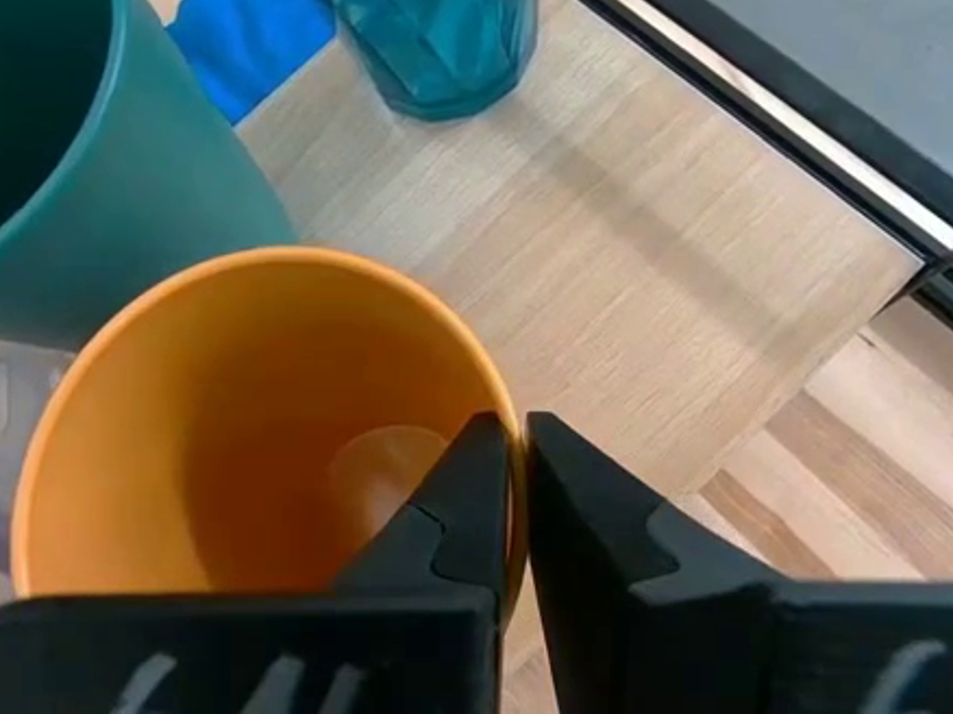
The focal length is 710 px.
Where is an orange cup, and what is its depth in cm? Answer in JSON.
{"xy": [262, 401], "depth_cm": 14.0}
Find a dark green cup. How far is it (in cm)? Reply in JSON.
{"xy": [1, 168], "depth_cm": 17.4}
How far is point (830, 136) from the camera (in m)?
0.19
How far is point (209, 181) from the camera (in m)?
0.15
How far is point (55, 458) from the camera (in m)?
0.10
